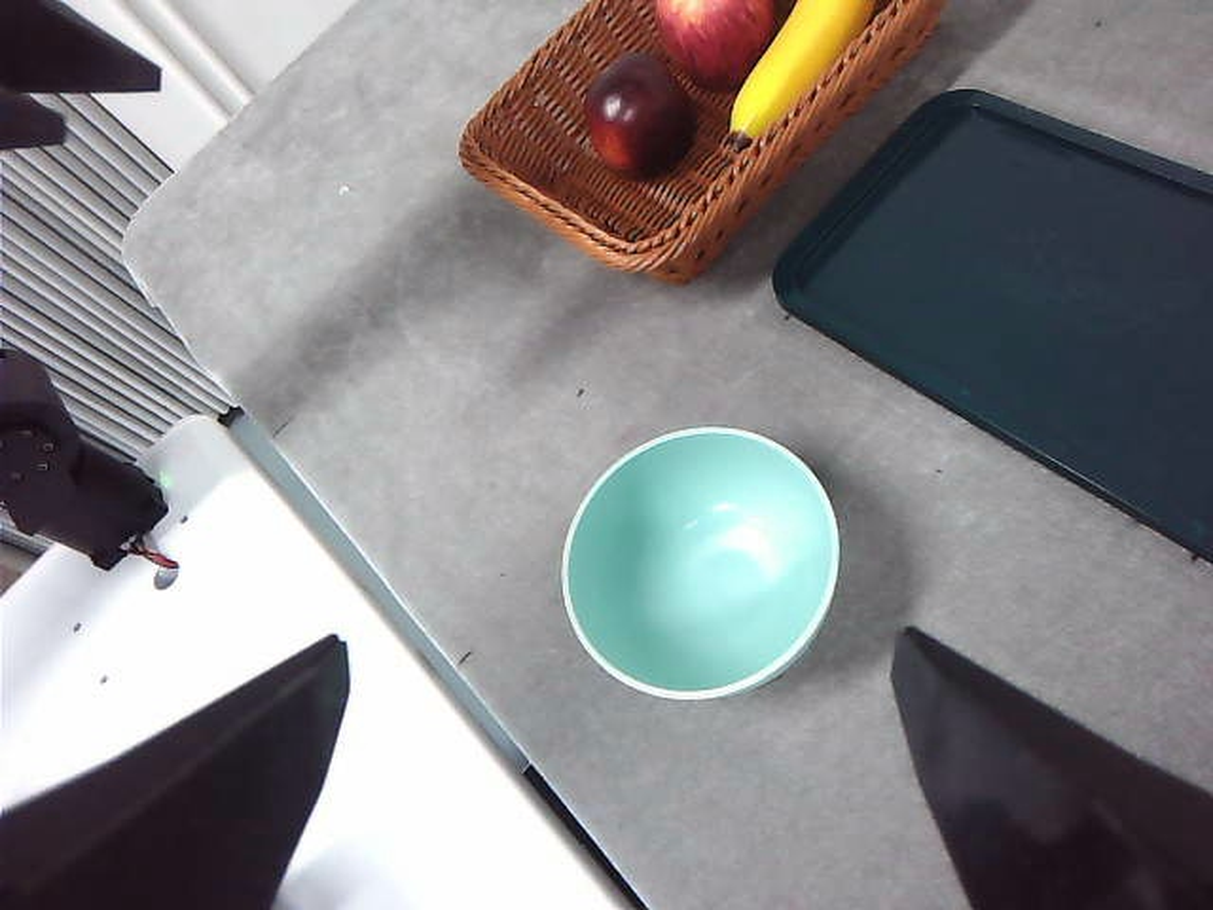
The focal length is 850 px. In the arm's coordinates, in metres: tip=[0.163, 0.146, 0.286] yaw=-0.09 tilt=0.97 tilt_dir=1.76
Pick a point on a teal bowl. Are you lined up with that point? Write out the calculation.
Teal bowl: at (702, 548)
Where the gripper would land if lowered vertically: (873, 859)
Error right in the image ≈ -0.058 m
Error up in the image ≈ 0.134 m
Image right, in the arm's axes = (cos(yaw), sin(yaw)) = (cos(-0.09), sin(-0.09)) = (0.996, -0.090)
Image up, in the arm's axes = (-sin(yaw), cos(yaw)) = (0.090, 0.996)
Move = error right × image right + error up × image up = -0.058 × (0.996, -0.090) + 0.134 × (0.090, 0.996) = (-0.046, 0.139) m
New position = tip + move = (0.163, 0.146) + (-0.046, 0.139) = (0.117, 0.285) m
Length of the move = √((-0.046)² + 0.139²) = 0.146 m
Lined up (within 0.02 m)? 0.146 ≥ 0.02, so no
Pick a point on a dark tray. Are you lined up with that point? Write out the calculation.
Dark tray: at (1013, 260)
Where the gripper would land if lowered vertically: (873, 859)
Error right in the image ≈ 0.107 m
Error up in the image ≈ 0.263 m
Image right, in the arm's axes = (cos(yaw), sin(yaw)) = (cos(-0.09), sin(-0.09)) = (0.996, -0.090)
Image up, in the arm's axes = (-sin(yaw), cos(yaw)) = (0.090, 0.996)
Move = error right × image right + error up × image up = 0.107 × (0.996, -0.090) + 0.263 × (0.090, 0.996) = (0.130, 0.252) m
New position = tip + move = (0.163, 0.146) + (0.130, 0.252) = (0.293, 0.398) m
Length of the move = √(0.130² + 0.252²) = 0.284 m
Lined up (within 0.02 m)? 0.284 ≥ 0.02, so no
